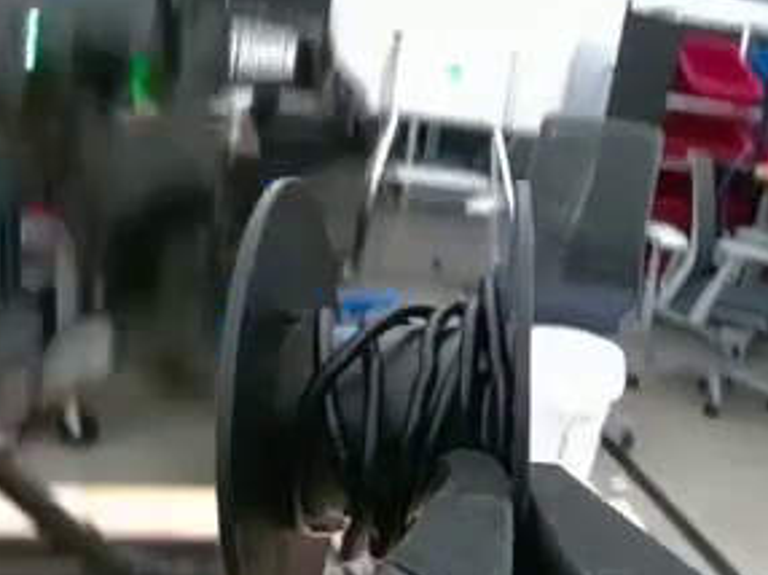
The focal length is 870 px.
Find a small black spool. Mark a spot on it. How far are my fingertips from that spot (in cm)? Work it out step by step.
Where the fingertips would meet: at (518, 494), depth ≈ 10.9 cm
Small black spool: at (342, 417), depth ≈ 12.2 cm
Ahead = object depth - fingertip depth = 12.2 - 10.9 = 1.3 cm
Right of the fingertips ≈ -2.3 cm
Down from the fingertips ≈ -0.8 cm
Straight-line distance = sqrt(ahead^2 + right^2 + down^2) = sqrt(1.3^2 + (-2.3)^2 + (-0.8)^2) = 2.8 cm
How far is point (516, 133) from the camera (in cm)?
493.9
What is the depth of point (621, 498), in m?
2.741
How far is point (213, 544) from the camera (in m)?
0.778
